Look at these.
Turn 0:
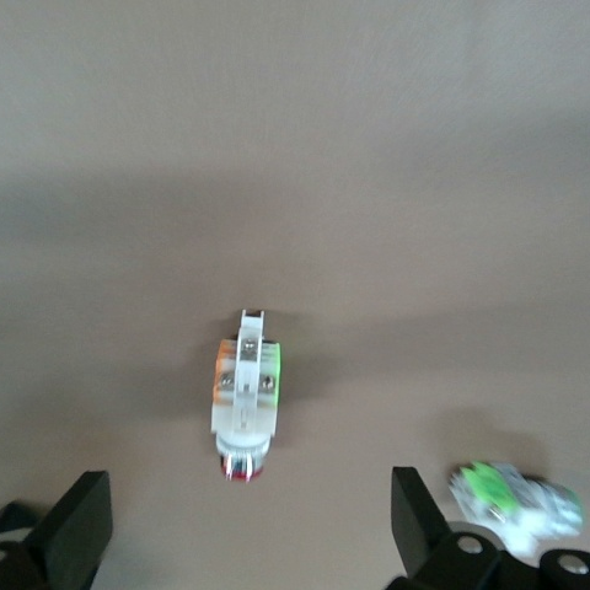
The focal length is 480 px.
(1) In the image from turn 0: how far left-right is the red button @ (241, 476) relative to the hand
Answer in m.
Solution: 0.011 m left.
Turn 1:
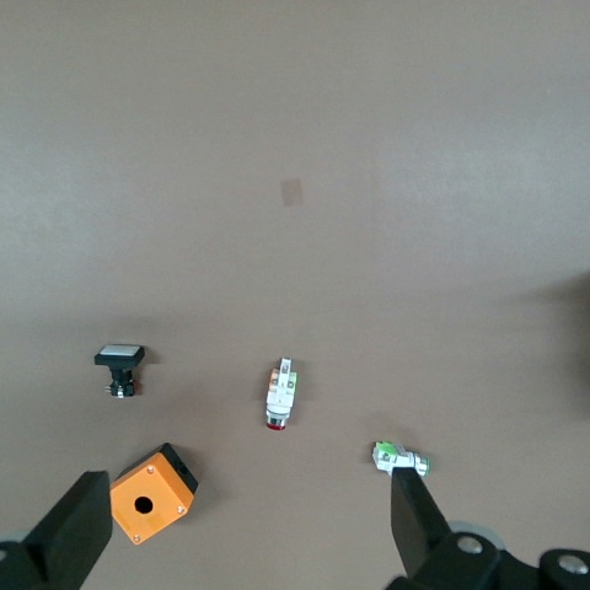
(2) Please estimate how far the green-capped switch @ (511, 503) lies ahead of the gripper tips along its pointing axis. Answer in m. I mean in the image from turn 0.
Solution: 0.080 m.
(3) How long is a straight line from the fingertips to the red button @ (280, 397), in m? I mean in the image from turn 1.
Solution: 0.389 m.
